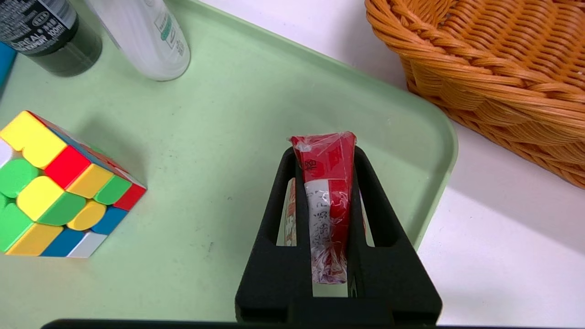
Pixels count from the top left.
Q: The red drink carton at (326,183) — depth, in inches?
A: 4.3 in
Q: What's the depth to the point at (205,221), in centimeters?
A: 19.7 cm
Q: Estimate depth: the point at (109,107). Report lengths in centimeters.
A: 23.0 cm
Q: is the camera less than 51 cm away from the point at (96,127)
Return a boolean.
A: true
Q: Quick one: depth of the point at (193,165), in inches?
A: 8.3 in
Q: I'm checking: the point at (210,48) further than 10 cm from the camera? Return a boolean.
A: true
